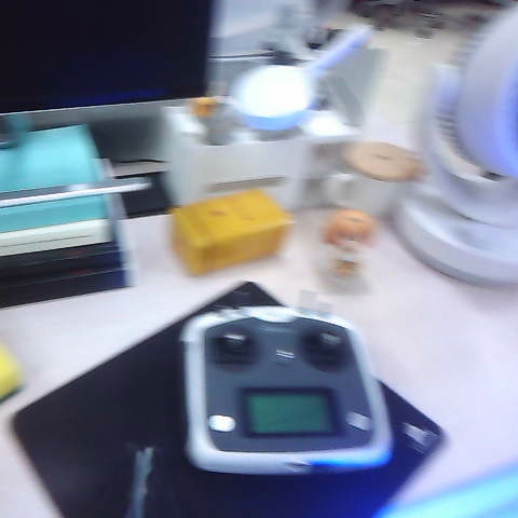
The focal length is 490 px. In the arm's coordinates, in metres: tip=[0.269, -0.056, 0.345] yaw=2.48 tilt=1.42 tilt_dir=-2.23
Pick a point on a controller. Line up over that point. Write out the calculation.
Controller: pixel (285, 387)
Spot straight below the gripper: below the image
Offset right in the image ≈ 0.091 m
Offset up in the image ≈ 0.225 m
Image right, in the arm's axes = (cos(yaw), sin(yaw)) = (cos(2.48), sin(2.48)) = (-0.789, 0.614)
Image up, in the arm's axes = (-sin(yaw), cos(yaw)) = (-0.614, -0.789)
Move = offset right × image right + offset up × image up = 0.091 × (-0.789, 0.614) + 0.225 × (-0.614, -0.789) = (-0.210, -0.122) m
Goal = tip + move = (0.269, -0.056) + (-0.210, -0.122) = (0.059, -0.178) m
Distance to move = √((-0.210)² + (-0.122)²) = 0.243 m
Lined up to begin with (within 0.02 m)? 0.243 ≥ 0.02, so no
